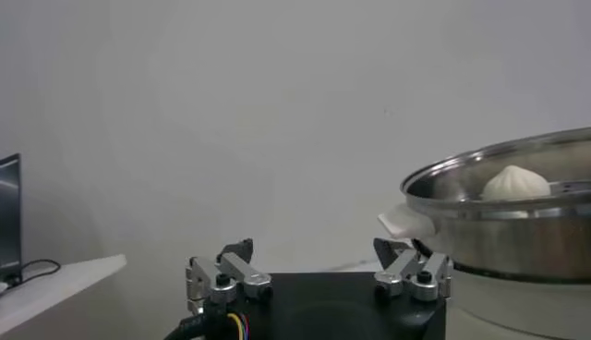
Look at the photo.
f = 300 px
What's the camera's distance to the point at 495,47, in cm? 63.6 cm.
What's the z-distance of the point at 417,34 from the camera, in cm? 64.0 cm.
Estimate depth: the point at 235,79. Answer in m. 0.672 m.
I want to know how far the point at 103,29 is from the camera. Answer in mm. 671 mm.
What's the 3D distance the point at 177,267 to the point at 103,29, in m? 0.574 m.
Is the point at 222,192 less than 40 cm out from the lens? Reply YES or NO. NO.
